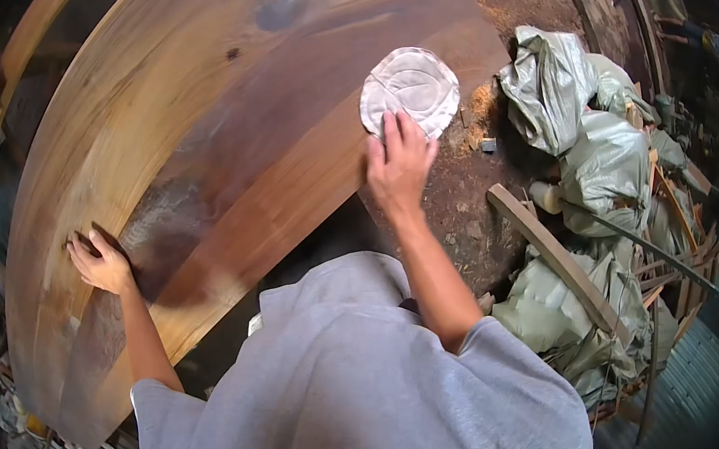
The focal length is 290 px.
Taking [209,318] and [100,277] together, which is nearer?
[100,277]

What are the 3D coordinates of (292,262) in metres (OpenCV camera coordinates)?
(-0.152, 0.087, 0.637)

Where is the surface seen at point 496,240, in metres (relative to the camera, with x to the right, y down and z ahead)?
(0.890, 0.097, 1.709)

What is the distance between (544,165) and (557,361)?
1221 mm

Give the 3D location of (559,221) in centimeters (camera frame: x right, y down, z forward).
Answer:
(133.9, -3.9, 157.6)

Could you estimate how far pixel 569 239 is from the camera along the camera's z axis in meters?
1.587

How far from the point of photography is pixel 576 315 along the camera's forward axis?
3.594 feet

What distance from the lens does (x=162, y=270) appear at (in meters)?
0.424

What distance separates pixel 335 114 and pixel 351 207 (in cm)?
27.7

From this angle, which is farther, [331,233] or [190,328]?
[331,233]

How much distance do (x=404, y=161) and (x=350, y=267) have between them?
0.245 meters

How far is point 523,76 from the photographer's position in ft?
3.682

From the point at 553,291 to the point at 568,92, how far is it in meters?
1.048

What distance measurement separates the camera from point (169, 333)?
47.8 cm

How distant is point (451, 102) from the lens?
437mm

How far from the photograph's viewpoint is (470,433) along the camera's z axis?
0.170m

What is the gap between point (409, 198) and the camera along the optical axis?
408 millimetres

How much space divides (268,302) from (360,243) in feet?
0.764

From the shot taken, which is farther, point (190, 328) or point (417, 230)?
point (190, 328)

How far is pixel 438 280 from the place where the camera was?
0.393 metres

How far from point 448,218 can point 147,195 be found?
4.790 feet

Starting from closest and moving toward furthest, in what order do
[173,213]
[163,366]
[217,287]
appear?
[163,366] < [173,213] < [217,287]

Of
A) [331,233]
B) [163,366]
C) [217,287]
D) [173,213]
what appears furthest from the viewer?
[331,233]
